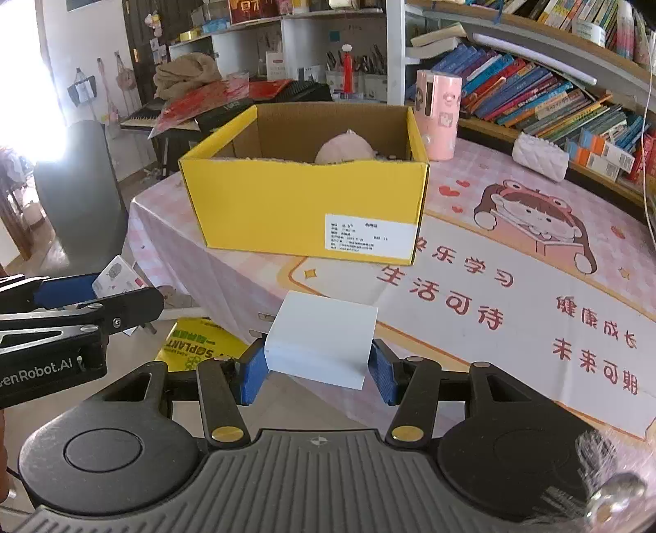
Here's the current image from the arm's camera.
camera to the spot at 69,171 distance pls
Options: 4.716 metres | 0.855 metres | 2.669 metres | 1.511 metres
0.855 metres
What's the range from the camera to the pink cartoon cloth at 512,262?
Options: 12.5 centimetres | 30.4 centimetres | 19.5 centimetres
30.4 centimetres
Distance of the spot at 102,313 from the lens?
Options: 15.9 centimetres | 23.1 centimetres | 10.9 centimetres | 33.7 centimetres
10.9 centimetres
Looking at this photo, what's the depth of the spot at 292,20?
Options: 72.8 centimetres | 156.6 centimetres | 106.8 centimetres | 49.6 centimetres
72.8 centimetres
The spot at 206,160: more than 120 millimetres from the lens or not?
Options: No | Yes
Yes
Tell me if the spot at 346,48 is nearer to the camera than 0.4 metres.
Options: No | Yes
No
